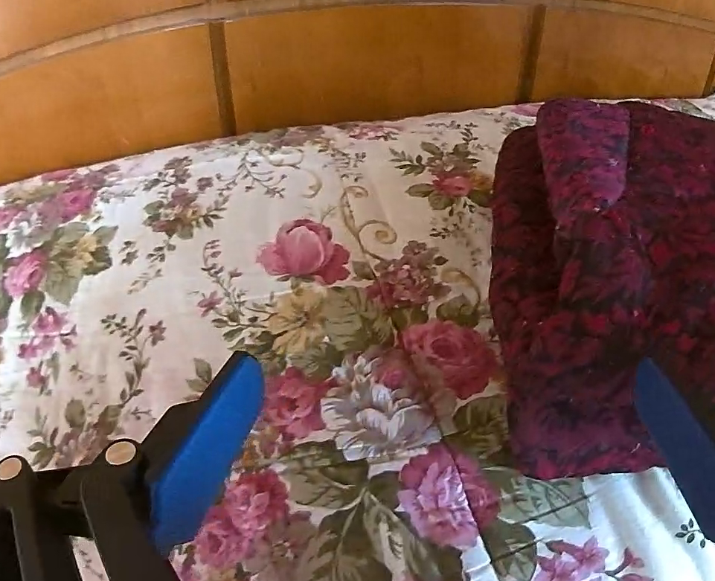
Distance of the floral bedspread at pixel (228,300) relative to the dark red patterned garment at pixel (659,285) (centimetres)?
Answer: Just about 25.4 cm.
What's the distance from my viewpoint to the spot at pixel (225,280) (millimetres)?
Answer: 314 mm, roughly.
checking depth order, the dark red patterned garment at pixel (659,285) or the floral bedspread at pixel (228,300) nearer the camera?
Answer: the dark red patterned garment
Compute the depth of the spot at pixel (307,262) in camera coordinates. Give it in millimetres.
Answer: Depth: 323 mm.
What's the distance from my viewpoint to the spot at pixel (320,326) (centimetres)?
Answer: Estimated at 28.3 cm.
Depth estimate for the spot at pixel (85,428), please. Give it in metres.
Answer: It's about 0.237 m away.
